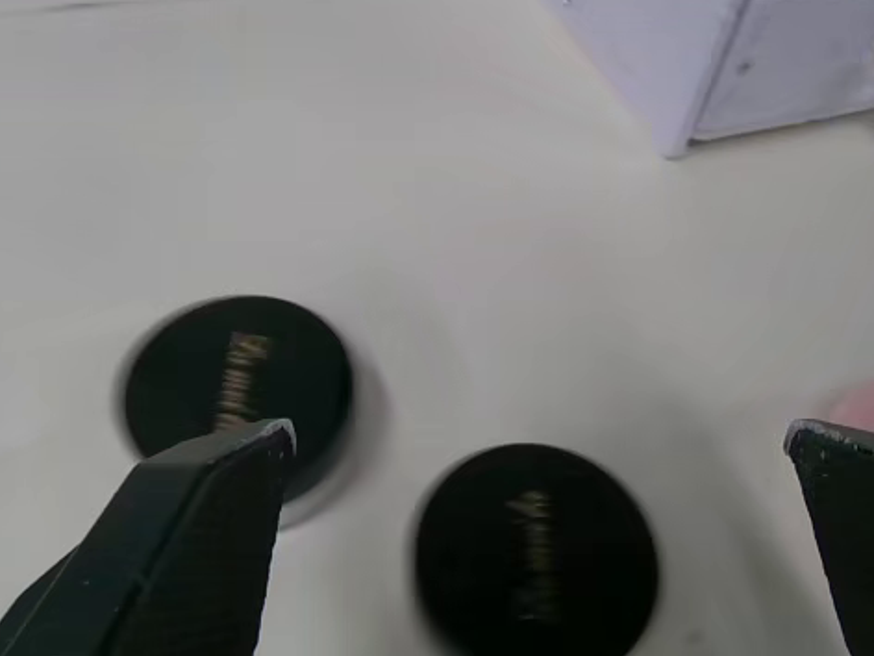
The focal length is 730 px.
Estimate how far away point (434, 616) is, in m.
0.142
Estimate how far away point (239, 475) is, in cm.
8.0
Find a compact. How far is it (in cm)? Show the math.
Position in the image: (537, 564)
Opposite edges: (435, 635), (630, 500)
Size in the image = √((630 − 435)² + (635 − 500)²) = 237 px
Actual size ≈ 4.8 cm
Depth = focal length × actual size ÷ size in the image = 730 × 4.8 ÷ 237 = 14.8 cm
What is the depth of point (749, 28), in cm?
22.7
